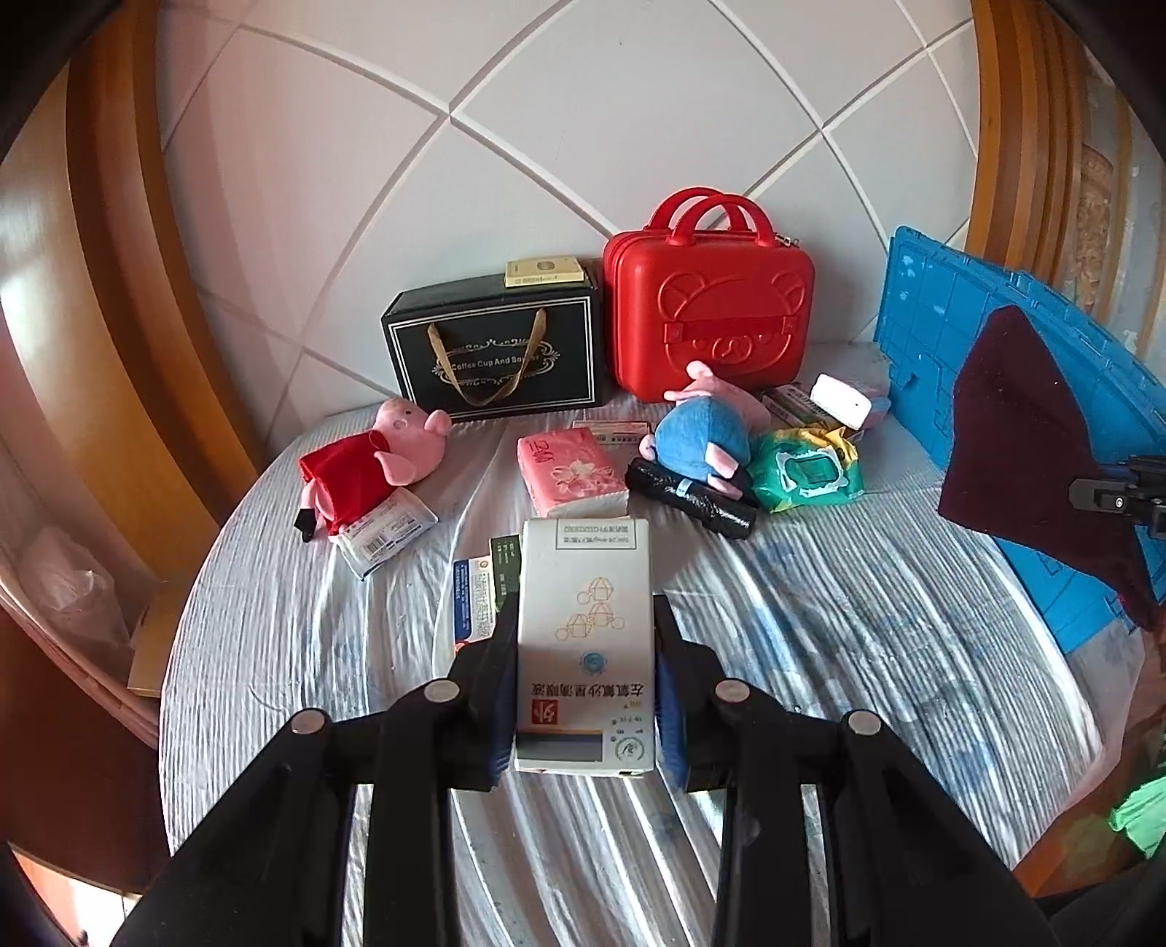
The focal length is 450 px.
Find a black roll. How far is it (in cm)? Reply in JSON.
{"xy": [693, 498], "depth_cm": 45.7}
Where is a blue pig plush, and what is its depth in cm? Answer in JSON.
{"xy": [699, 436], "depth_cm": 44.9}
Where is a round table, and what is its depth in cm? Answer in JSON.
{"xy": [291, 655], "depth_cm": 35.9}
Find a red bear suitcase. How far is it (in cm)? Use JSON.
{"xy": [711, 312], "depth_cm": 51.7}
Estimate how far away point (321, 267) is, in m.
0.502
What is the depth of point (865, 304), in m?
0.737
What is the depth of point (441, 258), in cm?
55.2
